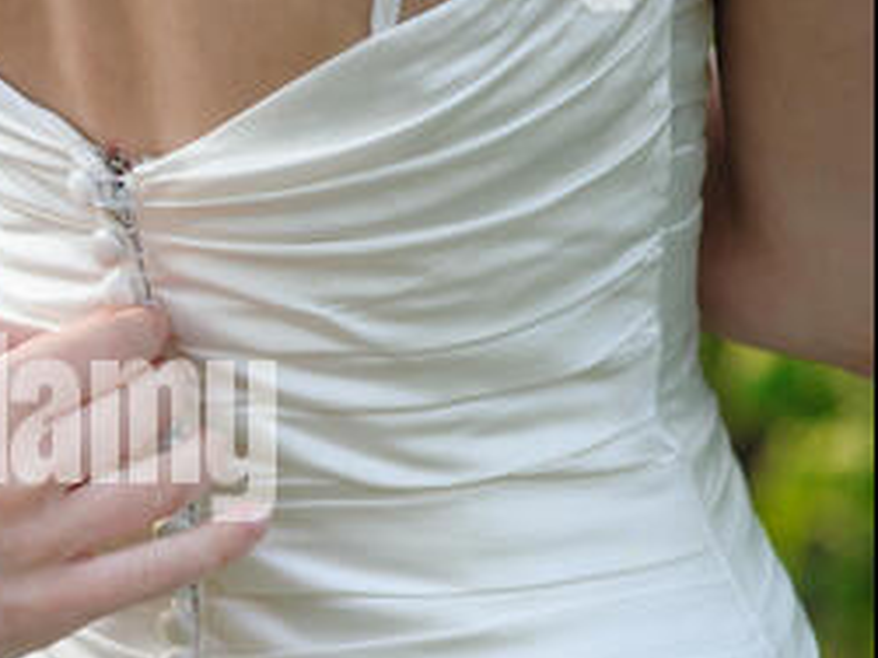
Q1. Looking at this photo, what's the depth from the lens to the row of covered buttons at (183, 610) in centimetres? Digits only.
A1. 83.6

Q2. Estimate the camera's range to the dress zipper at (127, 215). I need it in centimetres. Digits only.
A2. 80.0

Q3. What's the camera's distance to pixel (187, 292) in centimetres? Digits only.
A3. 80.7

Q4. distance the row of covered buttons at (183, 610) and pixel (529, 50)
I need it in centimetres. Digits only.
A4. 18.4

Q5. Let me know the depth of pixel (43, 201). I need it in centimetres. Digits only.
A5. 81.6

